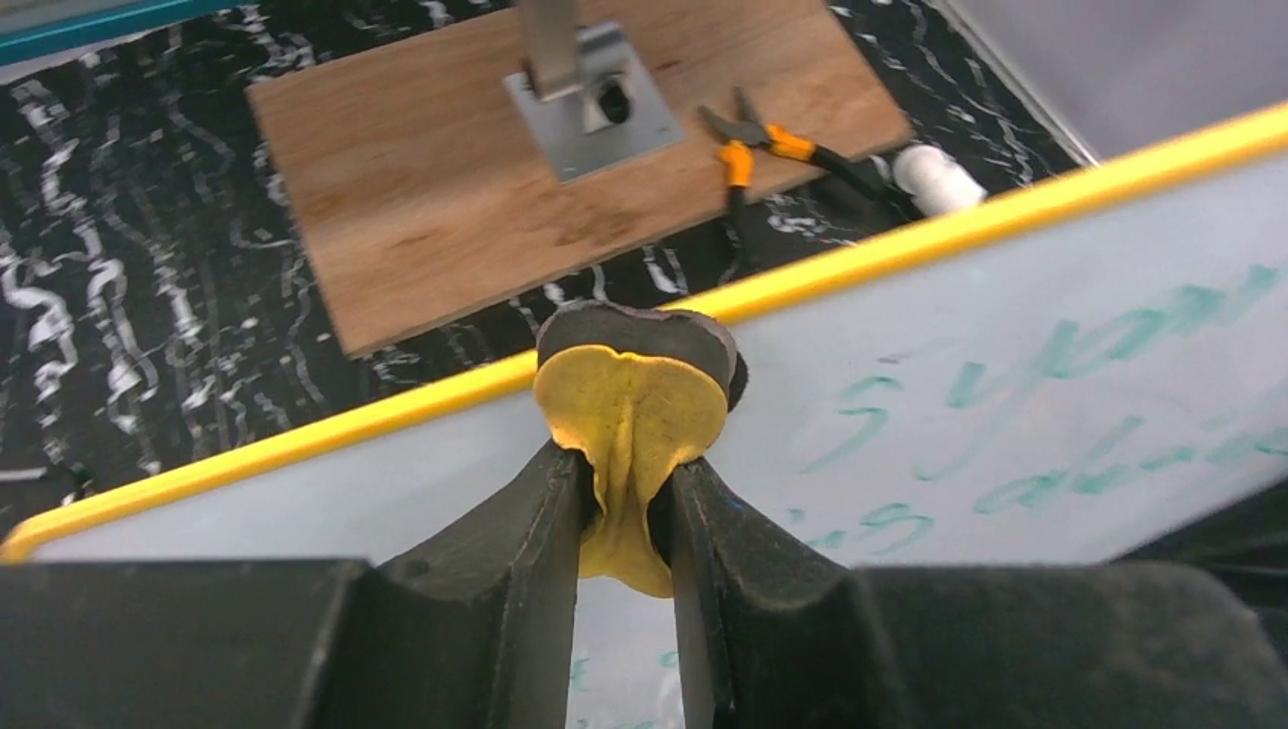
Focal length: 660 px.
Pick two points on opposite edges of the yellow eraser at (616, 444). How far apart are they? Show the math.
True size ≈ 5.6 cm
Edges: (581, 569), (655, 311)
Size in the image = √((655 − 581)² + (569 − 311)²) = 268 px
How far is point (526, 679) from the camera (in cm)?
7.7
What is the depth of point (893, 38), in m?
0.54
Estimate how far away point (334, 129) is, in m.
0.46
